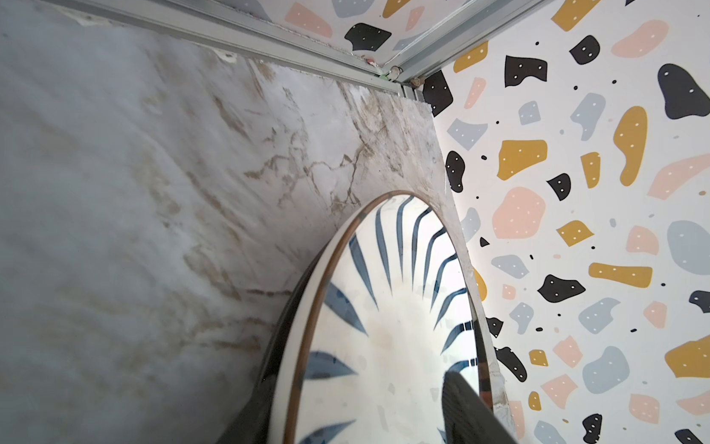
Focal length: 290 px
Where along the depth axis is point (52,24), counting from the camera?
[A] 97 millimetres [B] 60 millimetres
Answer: [A] 97 millimetres
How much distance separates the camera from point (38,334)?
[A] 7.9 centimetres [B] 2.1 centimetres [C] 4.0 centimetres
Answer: [A] 7.9 centimetres
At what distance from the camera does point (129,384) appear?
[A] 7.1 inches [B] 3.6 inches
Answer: [B] 3.6 inches
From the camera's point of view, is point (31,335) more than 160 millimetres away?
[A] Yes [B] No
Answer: [B] No
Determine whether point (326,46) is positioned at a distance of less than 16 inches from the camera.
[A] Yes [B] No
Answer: [A] Yes
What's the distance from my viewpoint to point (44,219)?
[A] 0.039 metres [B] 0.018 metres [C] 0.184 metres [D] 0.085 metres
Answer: [D] 0.085 metres
